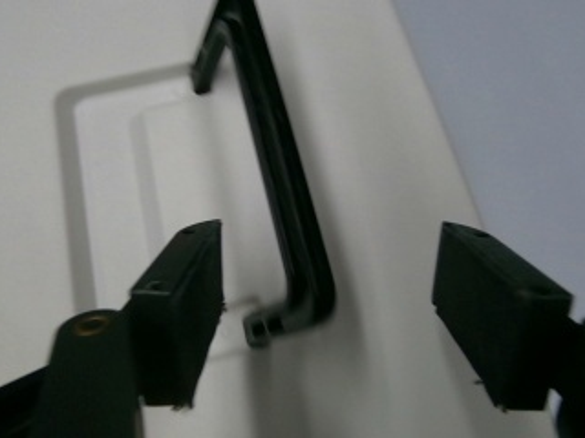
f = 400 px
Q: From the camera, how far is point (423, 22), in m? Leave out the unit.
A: 0.337
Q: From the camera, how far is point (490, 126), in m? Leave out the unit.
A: 0.311
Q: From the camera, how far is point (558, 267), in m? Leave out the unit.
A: 0.281
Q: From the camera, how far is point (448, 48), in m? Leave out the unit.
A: 0.331
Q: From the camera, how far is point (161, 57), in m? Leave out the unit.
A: 0.283
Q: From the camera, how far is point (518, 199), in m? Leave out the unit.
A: 0.294
